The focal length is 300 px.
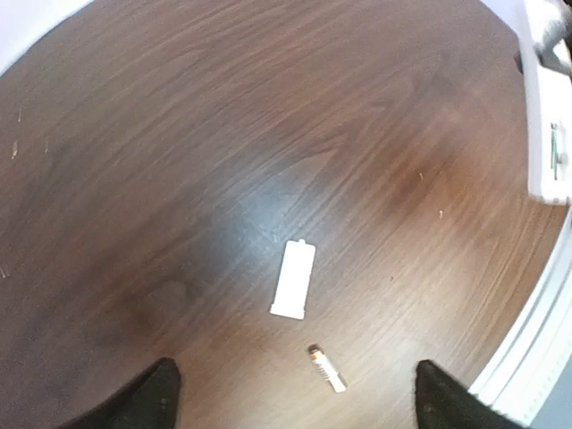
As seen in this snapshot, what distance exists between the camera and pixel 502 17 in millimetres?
372

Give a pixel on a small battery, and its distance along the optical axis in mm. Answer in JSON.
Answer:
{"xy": [327, 368], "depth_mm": 233}

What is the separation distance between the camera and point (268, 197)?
260mm

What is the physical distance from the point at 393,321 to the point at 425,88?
0.258 m

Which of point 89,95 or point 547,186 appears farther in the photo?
point 89,95

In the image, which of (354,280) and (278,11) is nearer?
(354,280)

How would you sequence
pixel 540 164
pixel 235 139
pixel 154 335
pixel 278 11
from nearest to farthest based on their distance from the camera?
pixel 540 164 → pixel 154 335 → pixel 235 139 → pixel 278 11

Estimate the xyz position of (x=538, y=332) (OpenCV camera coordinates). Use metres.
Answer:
(0.285, 0.126, 0.255)

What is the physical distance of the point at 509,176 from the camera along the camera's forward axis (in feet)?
0.957

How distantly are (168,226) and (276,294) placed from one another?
4.34 inches

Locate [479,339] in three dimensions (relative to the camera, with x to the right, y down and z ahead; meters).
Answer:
(0.187, 0.116, 0.249)

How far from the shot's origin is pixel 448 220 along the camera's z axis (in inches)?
10.67

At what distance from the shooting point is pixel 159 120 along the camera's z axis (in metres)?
0.268

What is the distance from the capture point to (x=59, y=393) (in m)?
0.202

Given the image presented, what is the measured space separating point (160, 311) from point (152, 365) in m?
0.049

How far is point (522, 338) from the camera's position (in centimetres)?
25.2

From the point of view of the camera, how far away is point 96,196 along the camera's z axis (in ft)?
0.809

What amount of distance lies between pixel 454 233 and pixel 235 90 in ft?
0.857
